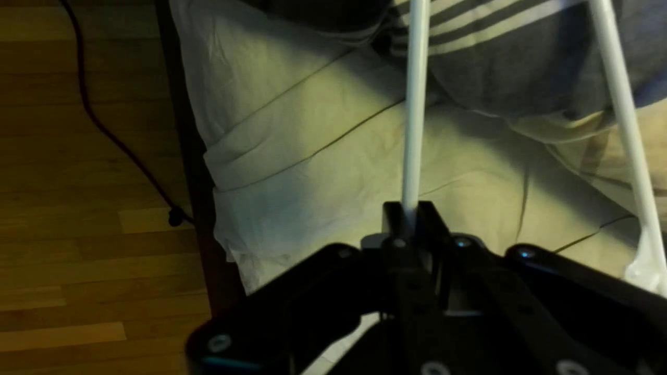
### How far off is pixel (316, 133) from whoever took this picture? Reply in plain English.
The camera sees pixel (316, 133) at a depth of 27.2 centimeters.

### How far off is pixel (546, 98) from whoever took this picture? Reply in plain English.
The camera sees pixel (546, 98) at a depth of 18.8 centimeters.

### How far off is pixel (629, 64) from whoever took this picture? Reply in plain English.
The camera sees pixel (629, 64) at a depth of 16.9 centimeters.

### How far off is pixel (439, 67) from whoever took this picture? Reply in plain English.
The camera sees pixel (439, 67) at a depth of 19.8 centimeters.

### How far off is pixel (224, 186) from whoever took this picture? Reply in plain English.
The camera sees pixel (224, 186) at a depth of 30.2 centimeters.

### How far off is pixel (136, 335) from whoever took this picture? Reply in plain English.
The camera sees pixel (136, 335) at a depth of 105.4 centimeters.

### What is the depth value of pixel (430, 46)? Reply in plain English.
Pixel (430, 46) sits 19.0 centimeters from the camera.

### Tell me the distance between pixel (316, 133) and pixel (430, 46). Reply in plain English.
The segment joining pixel (316, 133) and pixel (430, 46) has a length of 10.7 centimeters.

